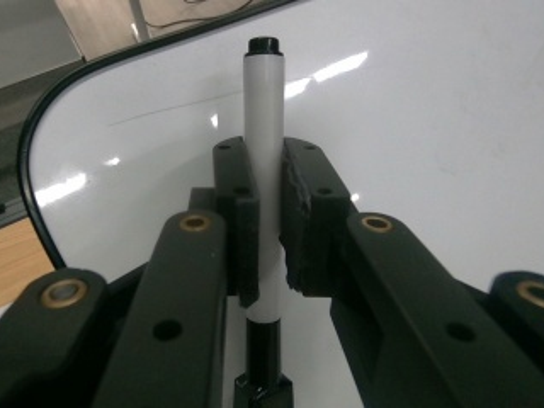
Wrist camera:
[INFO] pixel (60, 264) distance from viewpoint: 10 centimetres
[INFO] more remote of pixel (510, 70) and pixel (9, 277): Pixel (9, 277)
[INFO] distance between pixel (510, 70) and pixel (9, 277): 39 centimetres
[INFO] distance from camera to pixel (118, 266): 10 centimetres
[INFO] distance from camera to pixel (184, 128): 11 centimetres
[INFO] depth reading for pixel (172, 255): 7 centimetres
